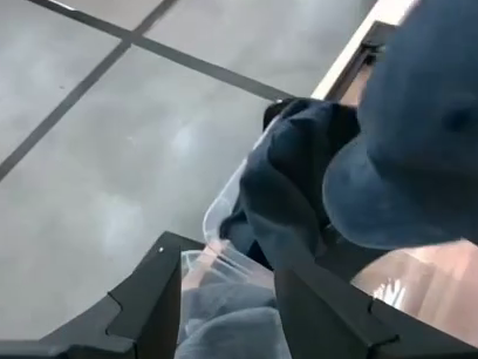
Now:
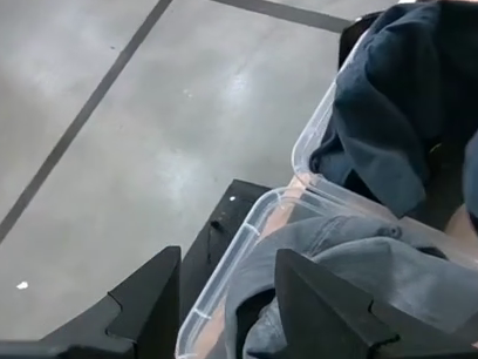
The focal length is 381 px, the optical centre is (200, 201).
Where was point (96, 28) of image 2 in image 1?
[47, 66]
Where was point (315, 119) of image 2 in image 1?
[226, 190]
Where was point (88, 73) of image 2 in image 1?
[33, 108]
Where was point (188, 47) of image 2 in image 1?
[136, 96]
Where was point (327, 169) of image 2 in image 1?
[235, 237]
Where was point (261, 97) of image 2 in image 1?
[202, 152]
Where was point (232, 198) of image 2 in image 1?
[161, 250]
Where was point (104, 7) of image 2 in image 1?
[58, 48]
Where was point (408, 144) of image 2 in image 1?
[305, 221]
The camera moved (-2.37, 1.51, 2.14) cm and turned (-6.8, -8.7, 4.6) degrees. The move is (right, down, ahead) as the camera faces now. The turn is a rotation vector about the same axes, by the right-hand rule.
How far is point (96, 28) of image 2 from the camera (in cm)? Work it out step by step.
Same point in image 1: (47, 66)
Lens distortion: small
With the camera's turn undone = (47, 66) rotated by (6.8, 8.7, -4.6) degrees = (93, 32)
Parallax in y = 32 - 28 = 4 px, too small to triangulate
Estimated depth ~ 201.3 cm
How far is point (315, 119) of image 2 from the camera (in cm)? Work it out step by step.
Same point in image 1: (226, 190)
Lens distortion: small
With the camera's turn undone = (226, 190) rotated by (6.8, 8.7, -4.6) degrees = (283, 139)
Parallax in x = 283 - 315 = -32 px
Pixels from centre = 283 - 200 = 83 px
Depth = (focal length * move right - pixels from centre * move ahead) / parallax = (381 * (-2.37) - 83 * 2.14) / (-32) = (-902.97 - 177.62) / (-32) = -1080.59 / (-32) = 33.8 cm
